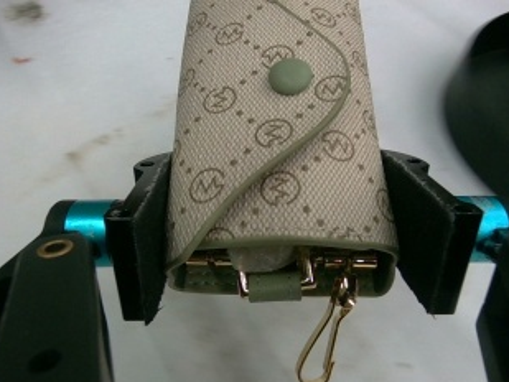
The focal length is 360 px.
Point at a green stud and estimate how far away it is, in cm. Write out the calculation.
Location: (290, 74)
Opposite edges: (269, 76), (312, 76)
Apparent span = 312 - 269 = 43 px
Actual span ~ 1.1 cm
Depth = focal length * actual span / apparent span = 360 * 1.1 / 43 = 9.2 cm
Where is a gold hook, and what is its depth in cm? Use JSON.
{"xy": [345, 292], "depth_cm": 8.9}
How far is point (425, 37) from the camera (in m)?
0.248
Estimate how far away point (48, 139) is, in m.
0.192
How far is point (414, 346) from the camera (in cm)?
13.9
